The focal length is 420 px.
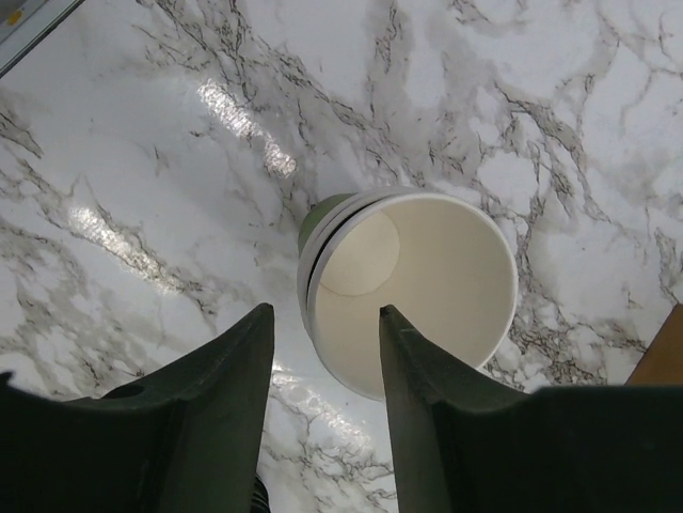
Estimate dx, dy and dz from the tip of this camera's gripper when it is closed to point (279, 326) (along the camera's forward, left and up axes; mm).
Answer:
(158, 42, -29)

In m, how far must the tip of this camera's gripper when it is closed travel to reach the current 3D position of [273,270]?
0.154

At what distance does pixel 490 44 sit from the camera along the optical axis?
29.2 cm

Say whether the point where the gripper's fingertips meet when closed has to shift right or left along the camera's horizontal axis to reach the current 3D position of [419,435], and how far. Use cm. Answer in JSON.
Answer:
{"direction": "right", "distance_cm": 2.0}

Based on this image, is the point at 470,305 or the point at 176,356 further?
the point at 176,356

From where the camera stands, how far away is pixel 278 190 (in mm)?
284

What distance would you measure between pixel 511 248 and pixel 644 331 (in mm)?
176

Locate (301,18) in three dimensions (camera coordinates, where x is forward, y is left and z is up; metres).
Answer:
(0.261, 0.027, 0.153)

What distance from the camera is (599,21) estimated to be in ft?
1.008

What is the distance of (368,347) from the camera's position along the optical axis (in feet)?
0.663

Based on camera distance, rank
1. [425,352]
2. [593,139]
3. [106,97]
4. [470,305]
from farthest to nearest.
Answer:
[593,139] → [106,97] → [470,305] → [425,352]

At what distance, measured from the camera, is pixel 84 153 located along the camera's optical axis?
25.2 cm

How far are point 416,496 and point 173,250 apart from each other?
9.42 inches

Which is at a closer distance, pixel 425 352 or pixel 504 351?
pixel 425 352

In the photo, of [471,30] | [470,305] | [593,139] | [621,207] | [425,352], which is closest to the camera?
[425,352]

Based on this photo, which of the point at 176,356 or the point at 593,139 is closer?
the point at 176,356

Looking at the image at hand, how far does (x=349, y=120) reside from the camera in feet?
0.930

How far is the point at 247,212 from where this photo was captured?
0.927 ft

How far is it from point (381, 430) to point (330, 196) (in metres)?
0.199

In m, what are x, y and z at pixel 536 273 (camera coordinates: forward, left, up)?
(0.347, -0.160, -0.010)

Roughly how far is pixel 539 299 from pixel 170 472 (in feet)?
1.147

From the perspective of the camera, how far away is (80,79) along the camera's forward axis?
0.243 meters

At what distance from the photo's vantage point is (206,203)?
27.5 cm

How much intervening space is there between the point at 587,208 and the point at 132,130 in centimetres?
34.5

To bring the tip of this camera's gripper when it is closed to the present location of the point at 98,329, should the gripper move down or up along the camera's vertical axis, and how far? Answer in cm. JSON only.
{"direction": "down", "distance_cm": 2.7}

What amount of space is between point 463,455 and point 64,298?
0.959ft

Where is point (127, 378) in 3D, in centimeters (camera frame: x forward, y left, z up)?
(29.1, 15.2, -8.2)
